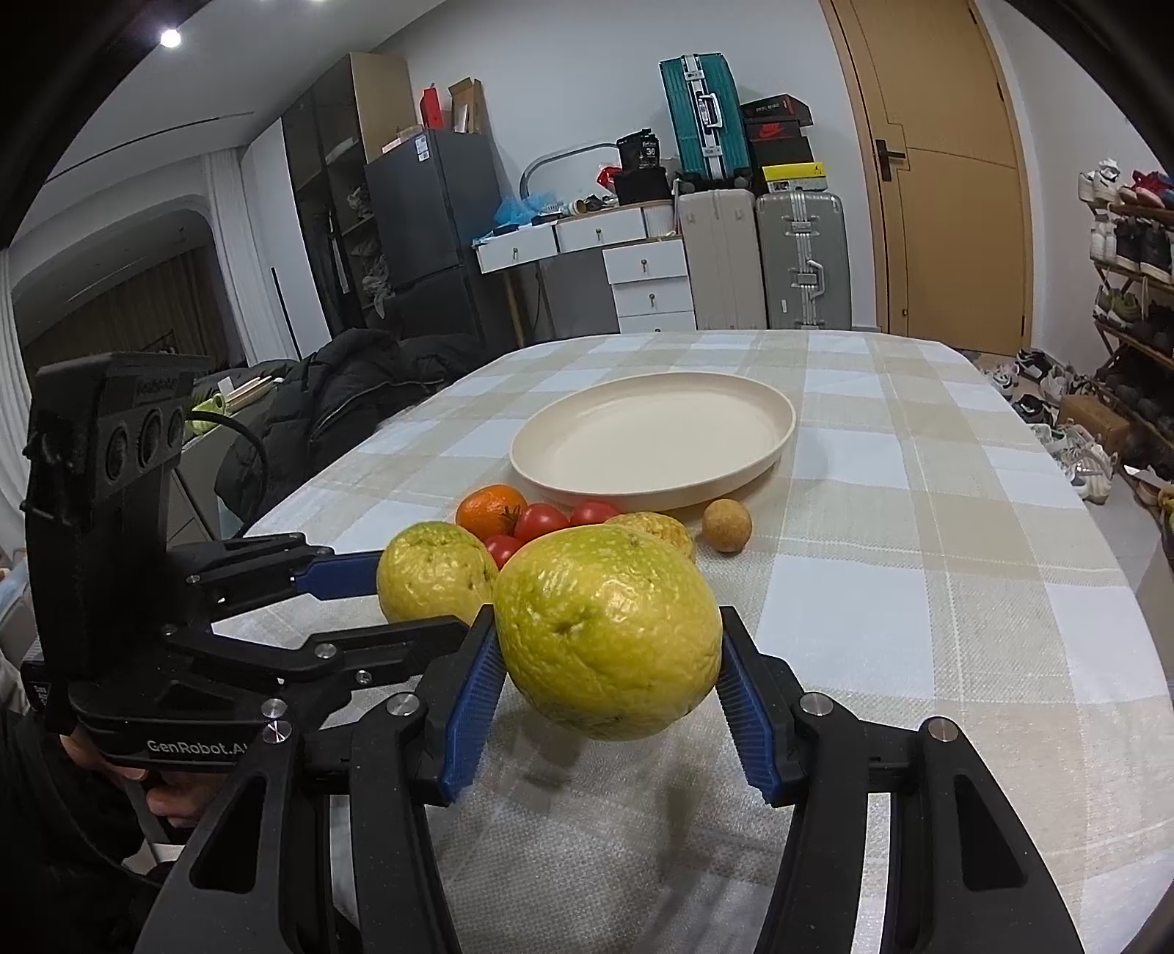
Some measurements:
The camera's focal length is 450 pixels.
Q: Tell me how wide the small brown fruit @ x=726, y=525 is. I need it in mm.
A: 25mm
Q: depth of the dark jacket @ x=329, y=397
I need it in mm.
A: 773mm
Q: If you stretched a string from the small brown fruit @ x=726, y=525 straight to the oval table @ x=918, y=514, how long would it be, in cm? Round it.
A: 12cm
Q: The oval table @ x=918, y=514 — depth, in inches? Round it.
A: 9in
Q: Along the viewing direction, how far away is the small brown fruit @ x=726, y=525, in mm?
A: 215mm
